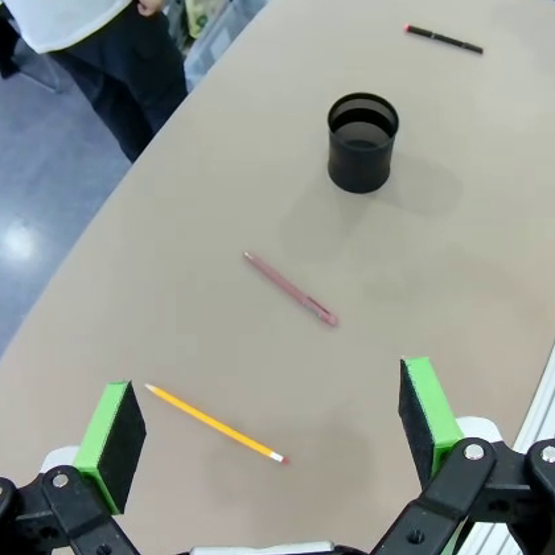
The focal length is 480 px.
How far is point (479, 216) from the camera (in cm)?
56.9
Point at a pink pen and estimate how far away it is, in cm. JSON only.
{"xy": [292, 290], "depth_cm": 56.1}
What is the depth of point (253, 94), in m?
0.688
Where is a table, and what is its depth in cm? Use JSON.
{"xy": [473, 251], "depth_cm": 55.3}
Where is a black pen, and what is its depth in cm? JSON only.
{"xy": [445, 38], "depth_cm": 68.2}
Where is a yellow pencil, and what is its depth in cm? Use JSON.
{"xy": [214, 424], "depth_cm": 50.9}
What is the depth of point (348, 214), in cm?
59.3
